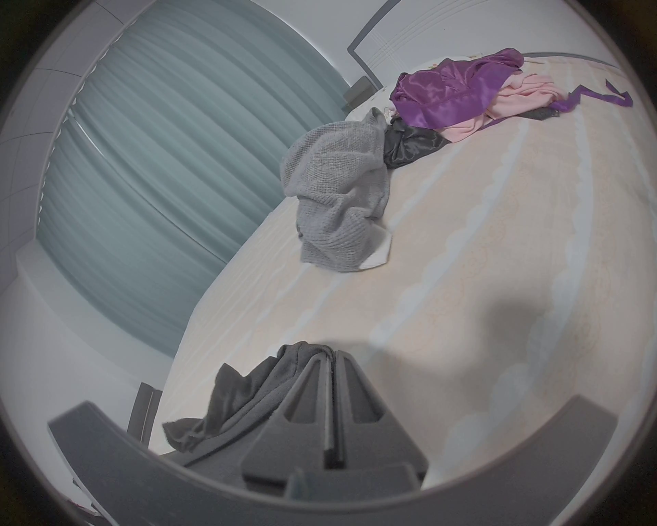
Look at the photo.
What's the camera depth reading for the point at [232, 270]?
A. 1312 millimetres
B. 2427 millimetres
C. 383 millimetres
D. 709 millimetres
D.
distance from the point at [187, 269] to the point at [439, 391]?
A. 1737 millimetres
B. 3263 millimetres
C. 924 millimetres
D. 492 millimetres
A.
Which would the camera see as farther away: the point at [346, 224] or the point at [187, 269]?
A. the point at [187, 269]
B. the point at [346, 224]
A.
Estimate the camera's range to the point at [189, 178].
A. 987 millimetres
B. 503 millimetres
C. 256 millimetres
A.
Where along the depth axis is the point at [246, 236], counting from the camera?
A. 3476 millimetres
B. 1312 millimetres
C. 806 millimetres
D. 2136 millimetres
B.
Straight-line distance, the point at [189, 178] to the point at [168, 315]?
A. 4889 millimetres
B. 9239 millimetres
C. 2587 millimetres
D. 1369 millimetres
D.
